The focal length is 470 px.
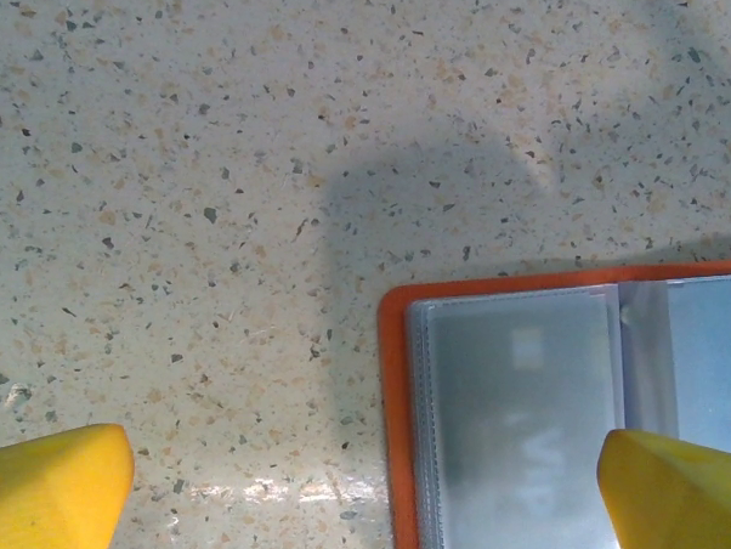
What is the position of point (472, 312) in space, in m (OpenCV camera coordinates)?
(0.029, 0.010, 0.129)

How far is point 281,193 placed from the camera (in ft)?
0.431

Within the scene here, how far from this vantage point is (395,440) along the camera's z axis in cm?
13.4

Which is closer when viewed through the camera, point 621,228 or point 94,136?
point 94,136

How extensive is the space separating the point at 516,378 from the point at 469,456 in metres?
0.025

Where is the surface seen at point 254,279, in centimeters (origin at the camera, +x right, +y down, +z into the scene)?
(-3.1, 0.2, 13.0)

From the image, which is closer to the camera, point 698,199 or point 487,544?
point 487,544

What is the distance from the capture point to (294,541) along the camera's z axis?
131 mm

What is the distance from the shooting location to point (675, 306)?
5.29 inches

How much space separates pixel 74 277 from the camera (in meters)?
0.123

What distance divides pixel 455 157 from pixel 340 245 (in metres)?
0.043

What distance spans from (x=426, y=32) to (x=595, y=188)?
0.226 feet

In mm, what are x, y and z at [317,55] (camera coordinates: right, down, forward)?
(-14, -62, 133)

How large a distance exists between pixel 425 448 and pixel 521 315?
1.77 inches

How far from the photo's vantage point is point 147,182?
4.97 inches

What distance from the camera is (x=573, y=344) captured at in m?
0.131

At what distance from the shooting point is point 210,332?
0.128 m

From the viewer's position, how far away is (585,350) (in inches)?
5.17

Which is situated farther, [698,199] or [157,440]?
[698,199]

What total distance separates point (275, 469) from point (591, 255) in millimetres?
113
